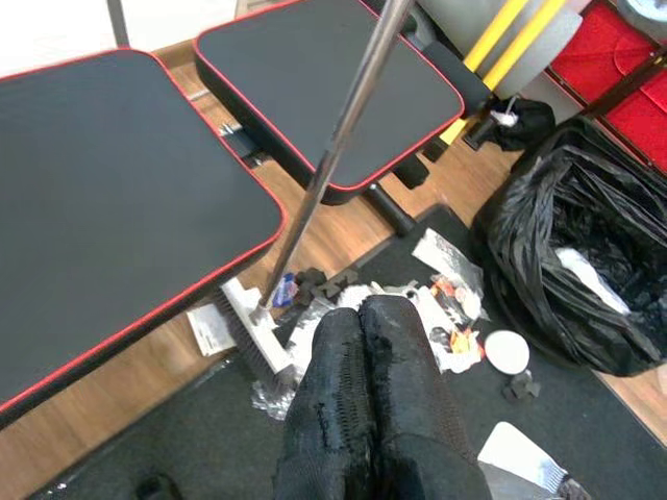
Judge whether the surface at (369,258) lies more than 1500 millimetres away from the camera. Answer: No
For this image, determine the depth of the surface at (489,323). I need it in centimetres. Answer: 102.1 centimetres
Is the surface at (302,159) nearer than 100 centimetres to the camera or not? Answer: Yes
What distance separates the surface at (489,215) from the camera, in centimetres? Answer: 102.0 centimetres
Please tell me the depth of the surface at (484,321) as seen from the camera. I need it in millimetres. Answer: 1017 millimetres
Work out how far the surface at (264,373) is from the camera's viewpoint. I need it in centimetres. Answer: 79.1 centimetres
